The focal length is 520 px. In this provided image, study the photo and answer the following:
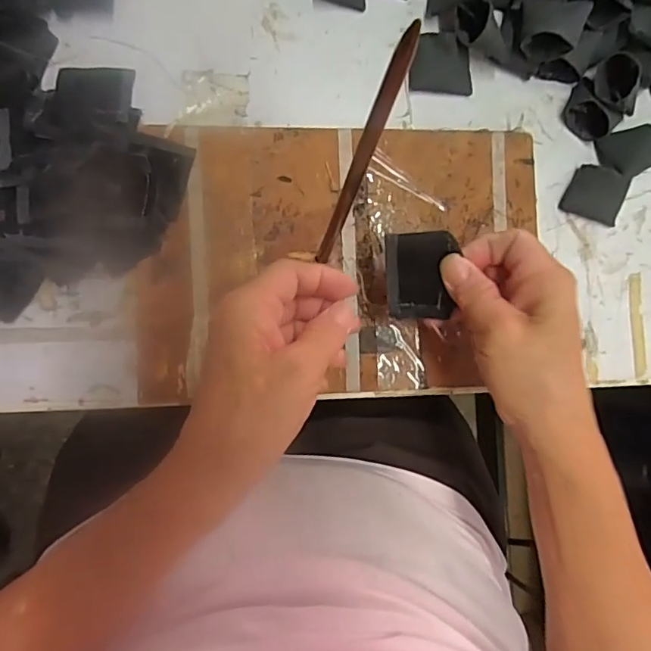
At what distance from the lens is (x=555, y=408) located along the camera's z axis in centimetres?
25.7

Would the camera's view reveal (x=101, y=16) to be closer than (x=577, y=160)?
Yes

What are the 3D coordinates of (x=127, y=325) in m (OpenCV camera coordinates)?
(-0.129, 0.000, 0.340)

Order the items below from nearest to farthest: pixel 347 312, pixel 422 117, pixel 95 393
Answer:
pixel 347 312 < pixel 95 393 < pixel 422 117

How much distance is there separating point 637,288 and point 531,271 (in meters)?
0.170

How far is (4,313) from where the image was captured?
0.329 metres

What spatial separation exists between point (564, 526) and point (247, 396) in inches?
7.19

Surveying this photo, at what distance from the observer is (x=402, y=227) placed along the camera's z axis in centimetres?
35.4

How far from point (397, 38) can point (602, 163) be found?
0.578ft

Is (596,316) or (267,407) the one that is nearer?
(267,407)

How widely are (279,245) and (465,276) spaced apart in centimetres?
12.5

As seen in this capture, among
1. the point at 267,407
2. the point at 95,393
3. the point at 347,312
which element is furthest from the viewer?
the point at 95,393

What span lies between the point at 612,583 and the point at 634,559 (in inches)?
0.66

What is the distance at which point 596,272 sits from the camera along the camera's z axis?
0.382m

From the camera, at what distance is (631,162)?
1.218 feet

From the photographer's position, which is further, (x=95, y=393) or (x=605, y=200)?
(x=605, y=200)

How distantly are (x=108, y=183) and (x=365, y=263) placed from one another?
17.0cm

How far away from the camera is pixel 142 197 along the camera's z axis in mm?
326

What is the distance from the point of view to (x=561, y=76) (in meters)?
0.382

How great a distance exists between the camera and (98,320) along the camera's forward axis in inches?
13.42

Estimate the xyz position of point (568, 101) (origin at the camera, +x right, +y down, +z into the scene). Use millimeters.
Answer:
(179, -165, 382)

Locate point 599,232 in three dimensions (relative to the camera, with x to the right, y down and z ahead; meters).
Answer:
(0.201, -0.068, 0.382)

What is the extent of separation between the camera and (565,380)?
0.855ft
